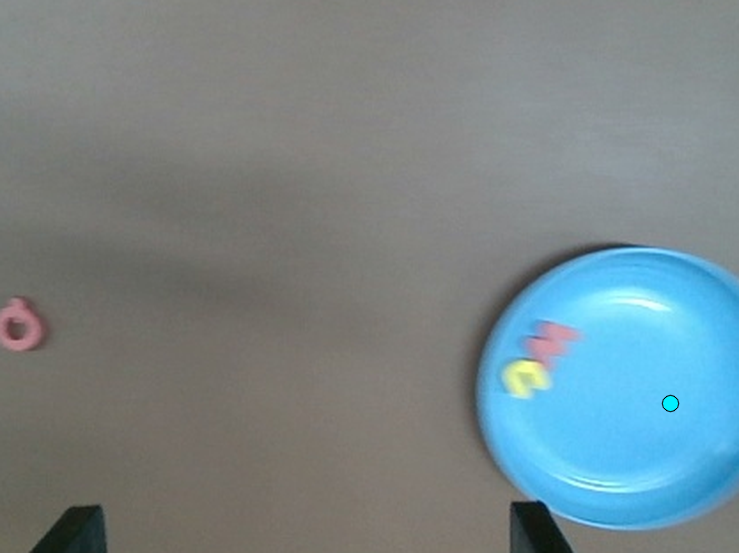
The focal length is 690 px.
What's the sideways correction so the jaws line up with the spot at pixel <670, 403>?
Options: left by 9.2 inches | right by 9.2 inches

right by 9.2 inches

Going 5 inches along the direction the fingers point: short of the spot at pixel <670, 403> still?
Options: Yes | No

Yes

